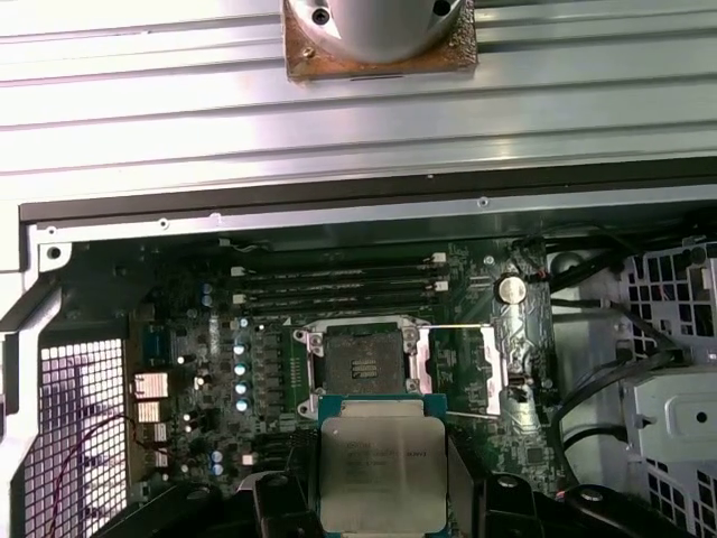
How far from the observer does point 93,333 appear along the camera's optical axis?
26.9cm

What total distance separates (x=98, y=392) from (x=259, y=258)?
0.451 feet

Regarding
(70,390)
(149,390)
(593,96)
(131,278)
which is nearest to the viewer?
(70,390)

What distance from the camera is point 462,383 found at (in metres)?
0.330

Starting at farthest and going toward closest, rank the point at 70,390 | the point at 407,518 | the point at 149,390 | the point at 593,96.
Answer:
1. the point at 593,96
2. the point at 149,390
3. the point at 70,390
4. the point at 407,518

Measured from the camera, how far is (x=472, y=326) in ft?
1.085

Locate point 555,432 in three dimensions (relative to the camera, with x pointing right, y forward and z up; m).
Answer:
(0.142, 0.316, -0.113)

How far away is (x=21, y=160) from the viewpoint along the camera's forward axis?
1.194 feet

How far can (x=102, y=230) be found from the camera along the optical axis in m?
0.191

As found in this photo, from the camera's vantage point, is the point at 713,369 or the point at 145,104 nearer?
the point at 713,369

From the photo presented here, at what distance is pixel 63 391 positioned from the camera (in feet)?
0.786

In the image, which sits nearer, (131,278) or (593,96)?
(131,278)

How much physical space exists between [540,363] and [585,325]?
0.052 meters

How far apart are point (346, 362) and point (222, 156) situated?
19.6 cm

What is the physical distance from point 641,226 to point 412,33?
0.221m

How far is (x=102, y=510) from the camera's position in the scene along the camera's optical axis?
269 millimetres

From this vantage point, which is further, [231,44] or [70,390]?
[231,44]

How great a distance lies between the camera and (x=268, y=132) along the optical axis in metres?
0.367

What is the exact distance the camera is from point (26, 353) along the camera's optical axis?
20.6cm

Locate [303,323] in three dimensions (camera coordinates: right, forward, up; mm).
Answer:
(-40, 334, -37)

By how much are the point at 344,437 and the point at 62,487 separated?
0.597 feet

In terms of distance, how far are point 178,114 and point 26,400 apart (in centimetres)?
25.2

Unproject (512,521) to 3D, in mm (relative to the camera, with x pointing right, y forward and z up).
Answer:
(33, 93, -52)
